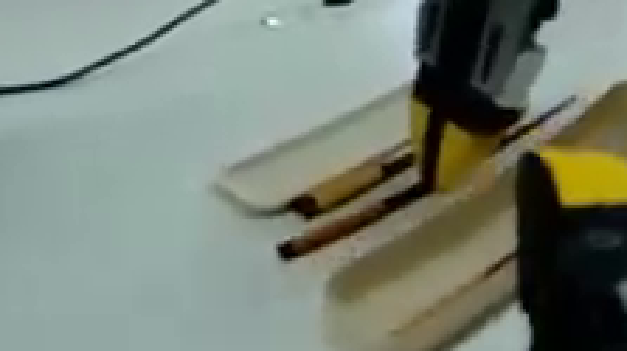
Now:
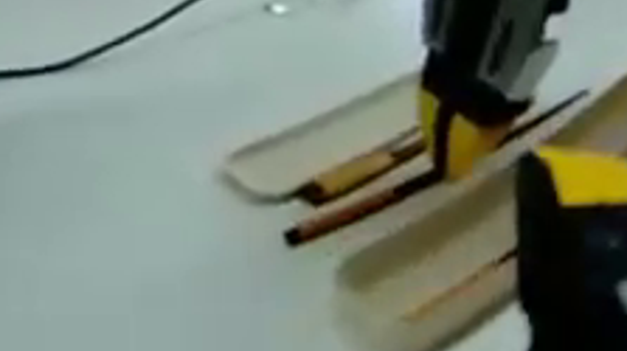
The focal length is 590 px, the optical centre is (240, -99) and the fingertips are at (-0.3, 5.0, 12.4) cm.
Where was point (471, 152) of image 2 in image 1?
[463, 161]
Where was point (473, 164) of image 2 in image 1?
[466, 172]
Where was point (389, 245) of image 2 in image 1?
[381, 256]
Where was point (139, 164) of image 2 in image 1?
[135, 177]
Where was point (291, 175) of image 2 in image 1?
[285, 187]
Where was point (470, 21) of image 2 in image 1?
[462, 30]
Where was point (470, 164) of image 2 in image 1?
[463, 173]
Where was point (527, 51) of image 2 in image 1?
[515, 59]
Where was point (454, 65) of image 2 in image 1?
[446, 75]
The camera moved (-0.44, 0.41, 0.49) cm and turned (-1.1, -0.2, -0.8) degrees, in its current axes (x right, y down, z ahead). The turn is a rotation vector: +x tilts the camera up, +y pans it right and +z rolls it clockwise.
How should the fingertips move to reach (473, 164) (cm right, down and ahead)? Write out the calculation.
In image 1: (466, 172)
Lens distortion: too large to triangulate
Depth by eye ≈ 27.0 cm
Right of the camera ≈ 12.2 cm
Down from the camera ≈ 13.8 cm
From the fingertips = (right, down, depth) - fingertips = (12.2, 13.8, 27.0) - (-0.3, 5.0, 12.4) = (12.5, 8.8, 14.6) cm
Would closing now pinch that exact spot? no
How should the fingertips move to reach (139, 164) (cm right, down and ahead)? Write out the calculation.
In image 1: (135, 177)
Lens distortion: too large to triangulate
Depth by eye ≈ 33.7 cm
Right of the camera ≈ -6.3 cm
Down from the camera ≈ 16.4 cm
From the fingertips = (right, down, depth) - fingertips = (-6.3, 16.4, 33.7) - (-0.3, 5.0, 12.4) = (-6.0, 11.4, 21.3) cm
Would closing now pinch that exact spot? no
